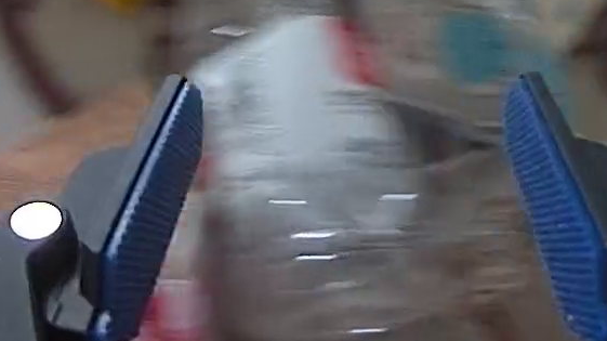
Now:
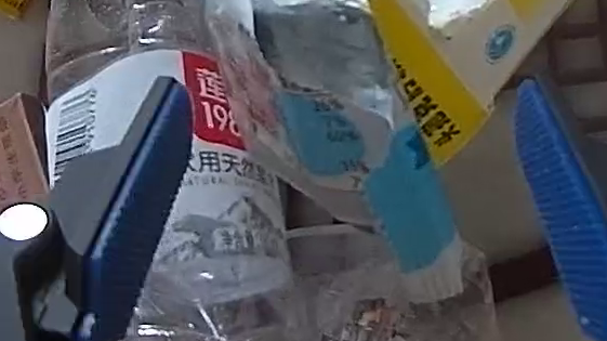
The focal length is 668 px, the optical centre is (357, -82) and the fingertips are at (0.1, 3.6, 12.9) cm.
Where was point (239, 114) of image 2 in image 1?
[386, 57]
